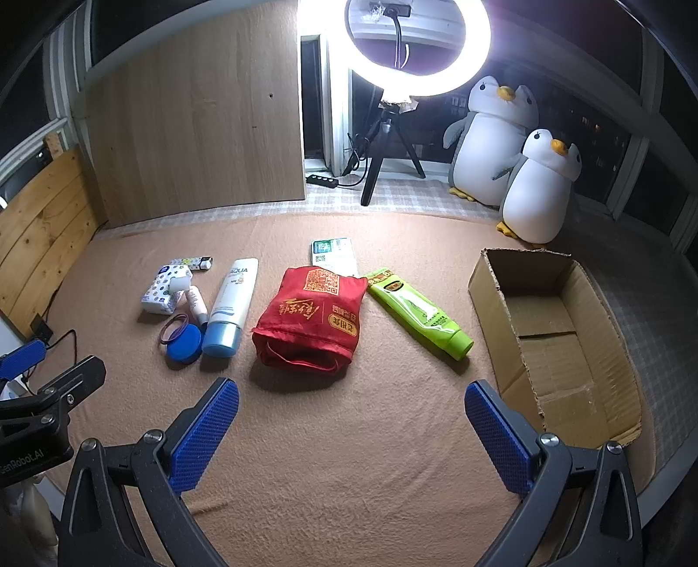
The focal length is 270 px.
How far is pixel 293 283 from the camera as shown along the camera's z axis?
0.941 feet

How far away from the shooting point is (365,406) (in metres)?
0.242

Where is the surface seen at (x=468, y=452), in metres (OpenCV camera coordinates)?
(0.111, 0.140, 0.207)

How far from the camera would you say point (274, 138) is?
397mm

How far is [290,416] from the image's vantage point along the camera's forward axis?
235 millimetres

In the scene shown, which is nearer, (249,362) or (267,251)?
(249,362)

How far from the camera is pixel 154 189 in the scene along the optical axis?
1.441 ft

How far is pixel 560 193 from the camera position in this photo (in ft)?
0.988

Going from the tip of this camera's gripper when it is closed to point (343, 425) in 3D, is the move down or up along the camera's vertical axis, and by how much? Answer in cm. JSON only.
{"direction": "down", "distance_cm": 7.7}

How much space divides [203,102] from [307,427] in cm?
54.5

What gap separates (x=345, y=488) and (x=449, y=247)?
13.72 inches

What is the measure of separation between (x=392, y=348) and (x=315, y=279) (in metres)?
0.109

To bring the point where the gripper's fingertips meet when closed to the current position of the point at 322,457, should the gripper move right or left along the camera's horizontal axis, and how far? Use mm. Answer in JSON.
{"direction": "left", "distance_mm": 26}

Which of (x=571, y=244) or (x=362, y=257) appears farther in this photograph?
(x=571, y=244)

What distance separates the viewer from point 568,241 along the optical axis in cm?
41.7

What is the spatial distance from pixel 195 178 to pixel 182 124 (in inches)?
4.73

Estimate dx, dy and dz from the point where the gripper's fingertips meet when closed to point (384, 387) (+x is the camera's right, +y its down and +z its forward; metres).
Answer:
(0.033, 0.047, 0.124)

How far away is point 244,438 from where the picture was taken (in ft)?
0.717

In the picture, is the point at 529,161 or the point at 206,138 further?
the point at 206,138

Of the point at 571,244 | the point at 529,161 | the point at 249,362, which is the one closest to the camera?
the point at 249,362

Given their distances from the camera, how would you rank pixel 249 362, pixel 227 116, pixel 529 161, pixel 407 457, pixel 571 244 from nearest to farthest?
pixel 407 457, pixel 249 362, pixel 529 161, pixel 227 116, pixel 571 244

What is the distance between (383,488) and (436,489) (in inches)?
1.86

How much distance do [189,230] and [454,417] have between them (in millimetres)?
519

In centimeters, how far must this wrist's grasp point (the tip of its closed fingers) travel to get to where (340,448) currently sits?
12.9

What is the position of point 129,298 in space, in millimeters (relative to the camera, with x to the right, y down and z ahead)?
(-360, -6, 329)

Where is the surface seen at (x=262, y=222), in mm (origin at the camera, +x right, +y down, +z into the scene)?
(-152, -138, 432)

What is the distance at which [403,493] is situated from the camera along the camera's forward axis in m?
0.188
